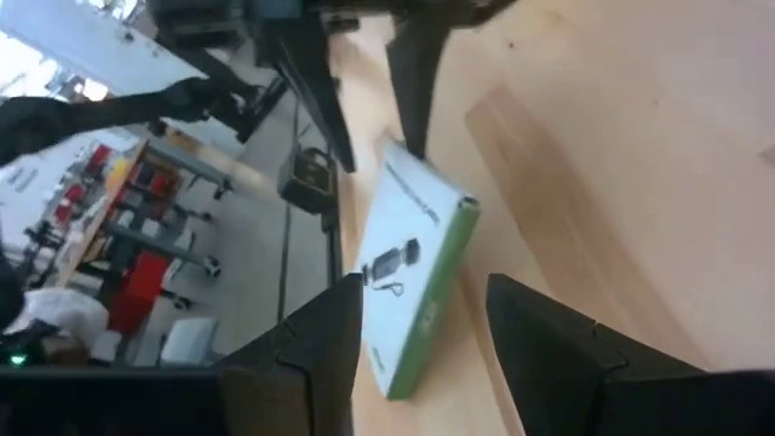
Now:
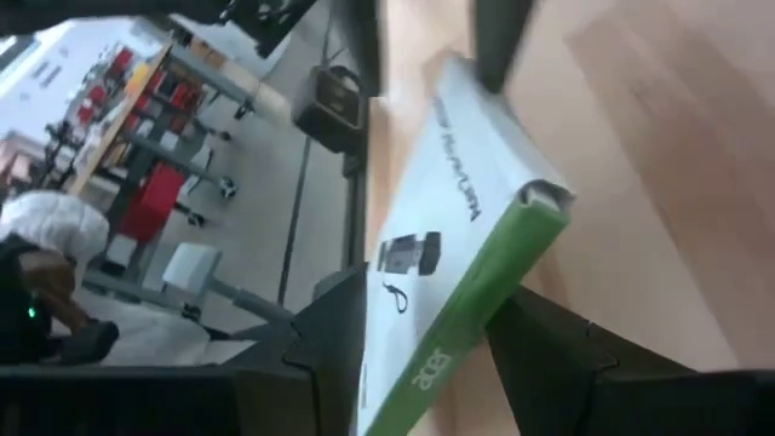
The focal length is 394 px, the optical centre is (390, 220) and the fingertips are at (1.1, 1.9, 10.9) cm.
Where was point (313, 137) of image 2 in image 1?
[293, 204]
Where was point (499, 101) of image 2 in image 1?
[426, 162]
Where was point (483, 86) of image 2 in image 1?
[414, 155]
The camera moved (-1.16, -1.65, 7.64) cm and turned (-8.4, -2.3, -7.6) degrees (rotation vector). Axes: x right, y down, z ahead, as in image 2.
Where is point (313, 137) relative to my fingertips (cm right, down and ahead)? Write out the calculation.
Same point in image 1: (293, 204)
Lens distortion: small
With the camera's turn undone = (293, 204) rotated by (8.4, 2.3, 7.6) degrees = (315, 134)
Shift in y = 134 - 137 = -3 px, too small to triangulate
Depth ≈ 28.1 cm
Right of the camera = (x - centre x) * depth / focal length = (313 - 390) * 28.1 / 394 = -5.5 cm
Down from the camera = (y - centre y) * depth / focal length = (137 - 220) * 28.1 / 394 = -5.9 cm
From the fingertips = (right, down, depth) - fingertips = (-5.5, -5.9, 28.1) - (1.1, 1.9, 10.9) = (-6.6, -7.8, 17.2) cm
Would the fingertips close on that exact spot? no
